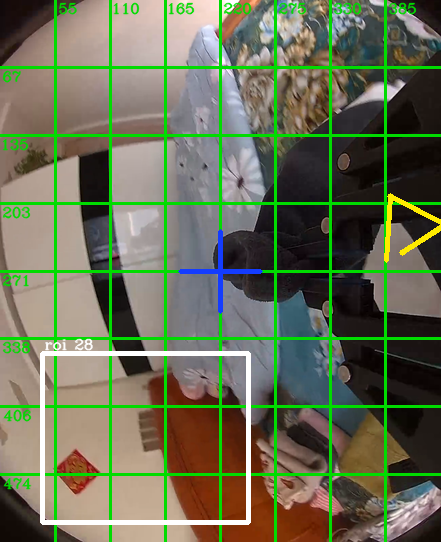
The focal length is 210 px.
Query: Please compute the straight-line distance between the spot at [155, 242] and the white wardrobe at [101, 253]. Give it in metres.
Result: approx. 0.48 metres
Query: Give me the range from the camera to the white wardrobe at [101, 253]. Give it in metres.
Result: approx. 1.46 metres
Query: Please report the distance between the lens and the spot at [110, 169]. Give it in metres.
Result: approx. 1.35 metres
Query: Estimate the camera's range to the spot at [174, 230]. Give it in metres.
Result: approx. 1.68 metres
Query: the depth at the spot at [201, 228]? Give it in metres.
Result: approx. 0.99 metres
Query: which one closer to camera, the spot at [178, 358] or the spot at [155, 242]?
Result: the spot at [178, 358]
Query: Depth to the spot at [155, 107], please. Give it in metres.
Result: approx. 2.14 metres
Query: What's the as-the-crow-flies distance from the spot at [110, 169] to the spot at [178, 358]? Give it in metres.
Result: approx. 1.54 metres
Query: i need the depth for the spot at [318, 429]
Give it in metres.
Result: approx. 0.44 metres
